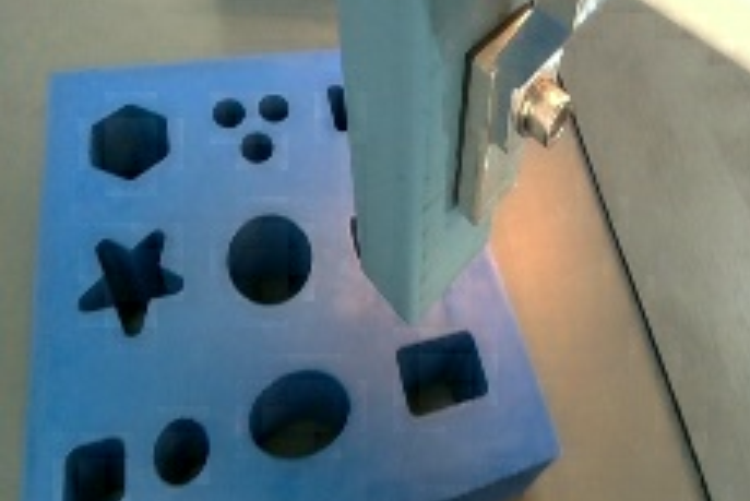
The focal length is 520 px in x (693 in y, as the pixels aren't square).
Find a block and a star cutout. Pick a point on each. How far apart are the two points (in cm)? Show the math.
Block: at (224, 397), depth: about 23.1 cm
Star cutout: at (135, 276), depth: about 26.5 cm
Difference in the image plane: about 7.1 cm
Depth difference = 26.5 - 23.1 = 3.4 cm
Distance = sqrt(difference in the image plane^2 + depth difference^2) = sqrt(7.1^2 + 3.4^2) = 7.9 cm
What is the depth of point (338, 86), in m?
0.332
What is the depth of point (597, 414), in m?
0.320
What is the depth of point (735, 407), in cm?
30.8
